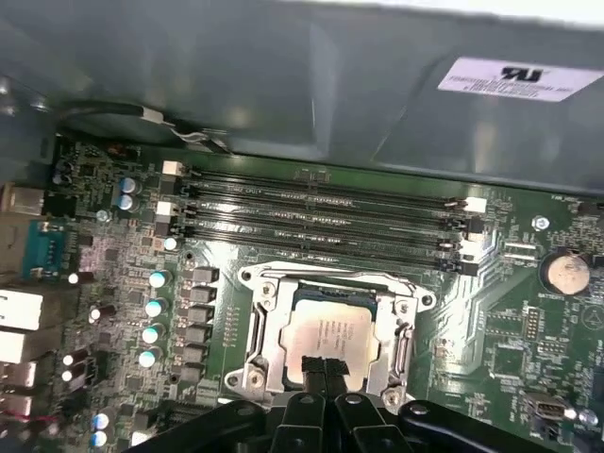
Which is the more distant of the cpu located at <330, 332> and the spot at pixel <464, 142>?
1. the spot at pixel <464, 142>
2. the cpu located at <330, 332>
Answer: 2.
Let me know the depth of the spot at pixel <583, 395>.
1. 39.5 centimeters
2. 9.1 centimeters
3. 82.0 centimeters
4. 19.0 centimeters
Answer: 4.
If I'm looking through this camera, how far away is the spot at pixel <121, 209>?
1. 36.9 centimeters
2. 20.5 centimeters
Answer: 2.
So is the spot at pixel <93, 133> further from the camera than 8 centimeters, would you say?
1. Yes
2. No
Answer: 1.
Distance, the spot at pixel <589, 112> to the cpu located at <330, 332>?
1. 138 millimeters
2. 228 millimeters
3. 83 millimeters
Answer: 1.
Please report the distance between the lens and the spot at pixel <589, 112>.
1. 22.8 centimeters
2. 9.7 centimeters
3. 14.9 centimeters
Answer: 2.
